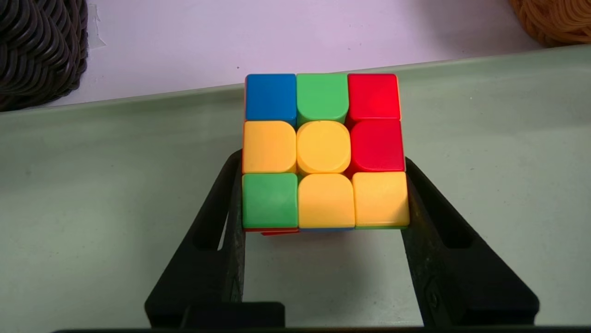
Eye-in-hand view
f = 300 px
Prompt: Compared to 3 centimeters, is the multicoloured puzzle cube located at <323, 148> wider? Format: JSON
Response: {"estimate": true}

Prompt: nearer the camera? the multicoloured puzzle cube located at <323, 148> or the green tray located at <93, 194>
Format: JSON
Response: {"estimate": "multicoloured puzzle cube"}

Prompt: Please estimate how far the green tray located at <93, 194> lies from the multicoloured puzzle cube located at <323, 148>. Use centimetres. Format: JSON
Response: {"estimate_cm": 13.0}

